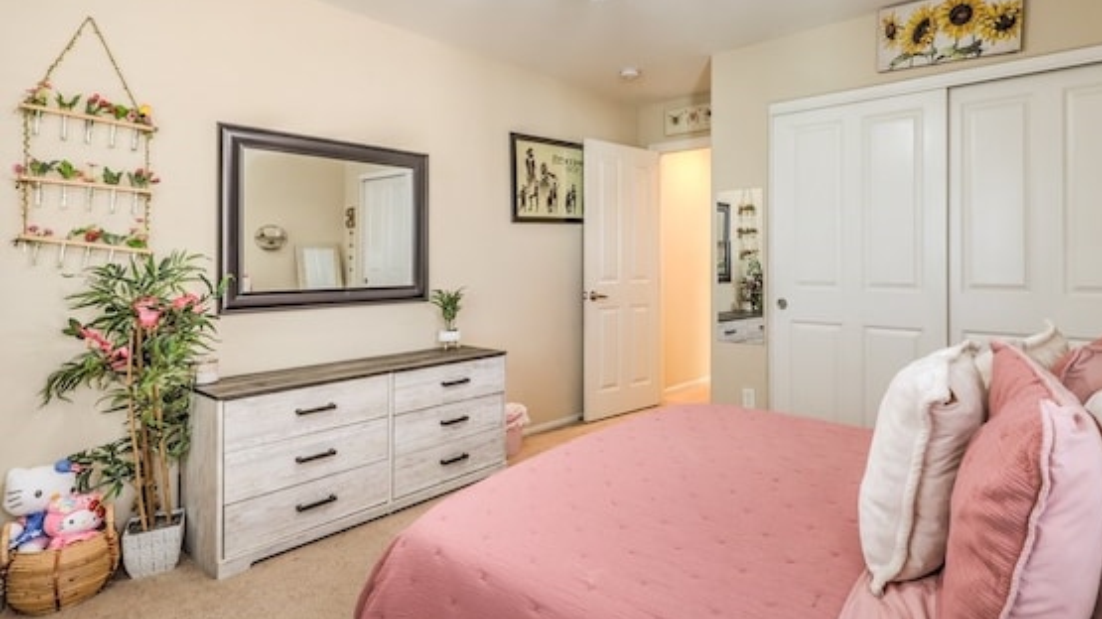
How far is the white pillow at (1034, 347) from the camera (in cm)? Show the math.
Edges: (974, 363), (1066, 338)
True size: about 24.9 cm
Apparent size = sqrt((1066 - 974)^2 + (363 - 338)^2) = 95 px
Focal length: about 590 px
Depth = focal length * true size / apparent size = 590 * 24.9 / 95 = 154.6 cm
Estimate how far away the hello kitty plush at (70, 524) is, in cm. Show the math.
Edges: (43, 521), (104, 520)
True size: about 21.8 cm
Apparent size = sqrt((104 - 43)^2 + (521 - 520)^2) = 61 px
Depth = focal length * true size / apparent size = 590 * 21.8 / 61 = 210.9 cm
